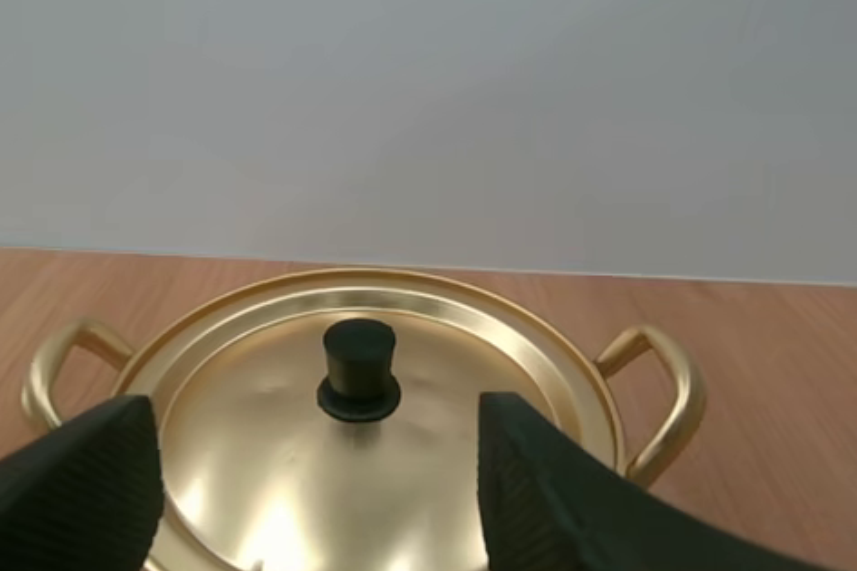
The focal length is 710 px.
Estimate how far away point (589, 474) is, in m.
0.08
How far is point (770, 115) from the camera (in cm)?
40.1
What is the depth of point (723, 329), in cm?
40.6
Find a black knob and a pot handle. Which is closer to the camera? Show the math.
Black knob: at (357, 390), depth ≈ 21.7 cm
Pot handle: at (640, 338), depth ≈ 25.0 cm
Comparison: 21.7 < 25.0
Closer to the camera: black knob
